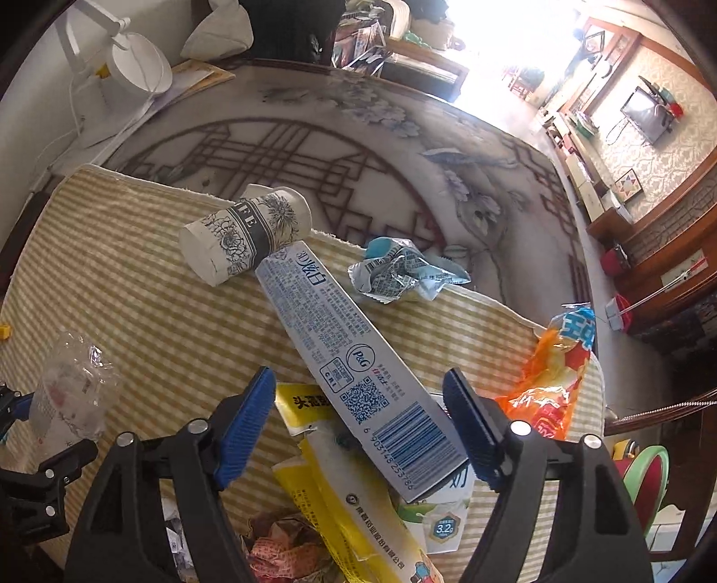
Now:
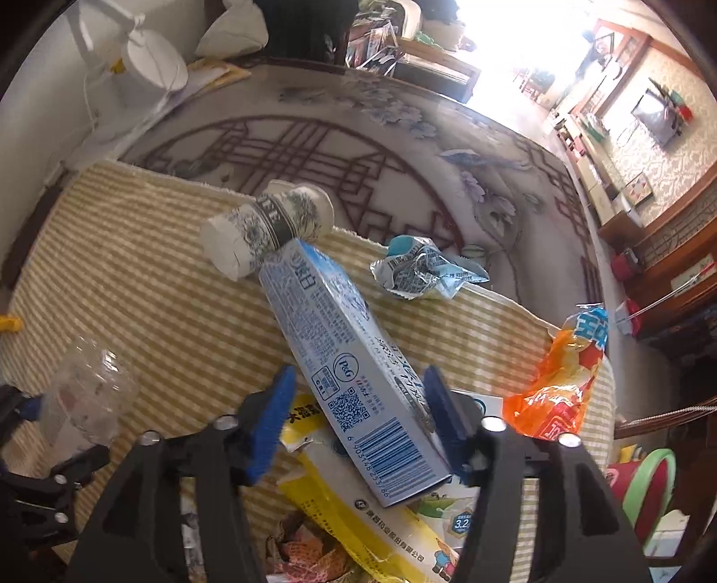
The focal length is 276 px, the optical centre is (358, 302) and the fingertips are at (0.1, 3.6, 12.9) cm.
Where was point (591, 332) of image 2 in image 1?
[578, 333]
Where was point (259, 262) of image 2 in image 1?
[236, 267]
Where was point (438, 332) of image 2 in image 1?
[419, 334]
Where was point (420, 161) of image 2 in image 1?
[402, 161]
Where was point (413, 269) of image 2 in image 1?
[390, 272]
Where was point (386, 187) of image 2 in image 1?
[366, 188]
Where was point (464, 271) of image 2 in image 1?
[444, 272]
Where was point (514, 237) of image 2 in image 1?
[498, 236]
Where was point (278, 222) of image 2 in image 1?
[255, 226]
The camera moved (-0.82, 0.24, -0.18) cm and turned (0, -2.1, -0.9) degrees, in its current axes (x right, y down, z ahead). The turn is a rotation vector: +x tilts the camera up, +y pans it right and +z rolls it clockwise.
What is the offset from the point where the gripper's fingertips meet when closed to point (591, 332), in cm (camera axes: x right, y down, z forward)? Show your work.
Same point in image 1: (578, 333)
Lens distortion: too large to triangulate
Estimated depth ≈ 15.7 cm
Right of the camera ≈ 18.2 cm
Down from the camera ≈ 2.4 cm
From the fingertips = (right, down, depth) - fingertips = (18.2, 2.4, 15.7) - (0.1, 3.6, 12.9) = (18.1, -1.2, 2.8) cm
Would the fingertips close on that exact spot? no
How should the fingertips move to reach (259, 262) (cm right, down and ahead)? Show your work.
Same point in image 1: (236, 267)
Lens distortion: too large to triangulate
Estimated depth ≈ 16.8 cm
Right of the camera ≈ -6.4 cm
Down from the camera ≈ -2.6 cm
From the fingertips = (right, down, depth) - fingertips = (-6.4, -2.6, 16.8) - (0.1, 3.6, 12.9) = (-6.5, -6.2, 3.9) cm
Would the fingertips close on that exact spot? no
